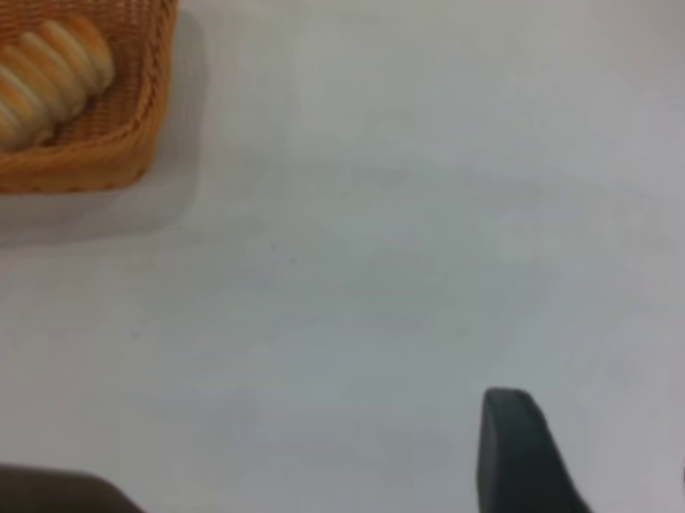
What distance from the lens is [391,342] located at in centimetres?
43.9

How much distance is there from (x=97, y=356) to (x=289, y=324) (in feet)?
0.39

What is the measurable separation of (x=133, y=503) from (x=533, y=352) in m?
0.25

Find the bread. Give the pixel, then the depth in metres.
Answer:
(29, 80), 0.439 metres

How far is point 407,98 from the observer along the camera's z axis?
52.6 centimetres

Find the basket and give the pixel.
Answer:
(99,156)

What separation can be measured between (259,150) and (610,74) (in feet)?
0.91

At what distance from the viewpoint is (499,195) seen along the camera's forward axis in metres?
0.49

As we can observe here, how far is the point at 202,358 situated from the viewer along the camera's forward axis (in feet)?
1.40

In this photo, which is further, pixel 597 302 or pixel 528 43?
pixel 528 43

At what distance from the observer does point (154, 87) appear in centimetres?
40.4

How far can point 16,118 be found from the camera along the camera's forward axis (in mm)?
436

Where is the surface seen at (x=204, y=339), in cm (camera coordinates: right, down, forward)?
(-8.6, 5.2, 43.4)

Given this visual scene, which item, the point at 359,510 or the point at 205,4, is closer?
the point at 359,510

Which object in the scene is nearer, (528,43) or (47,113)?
(47,113)

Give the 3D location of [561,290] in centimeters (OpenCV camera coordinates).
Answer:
(14.3, 2.3, 46.1)

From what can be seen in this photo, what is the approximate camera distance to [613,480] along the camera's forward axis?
1.343 ft

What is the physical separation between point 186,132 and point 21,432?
0.745 ft

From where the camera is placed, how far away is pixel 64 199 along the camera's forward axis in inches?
18.59
